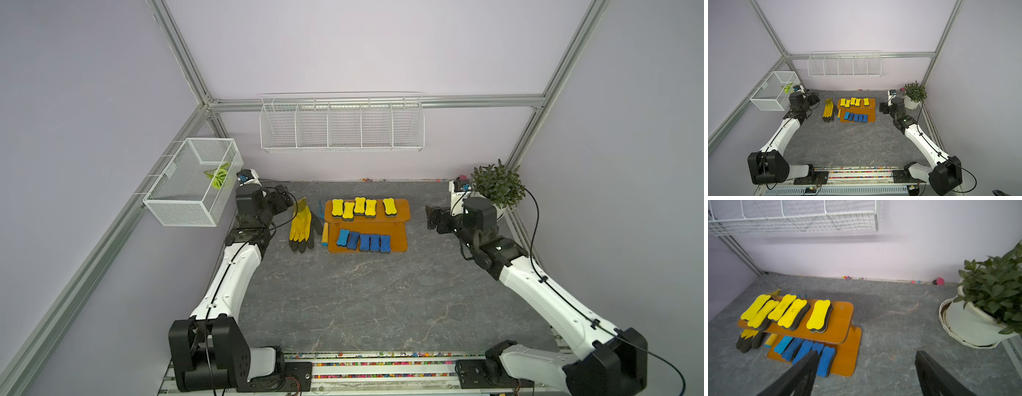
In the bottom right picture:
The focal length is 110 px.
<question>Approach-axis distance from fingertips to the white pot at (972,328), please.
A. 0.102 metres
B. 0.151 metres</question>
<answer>B</answer>
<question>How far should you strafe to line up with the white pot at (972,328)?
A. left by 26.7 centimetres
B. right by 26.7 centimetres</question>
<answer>B</answer>
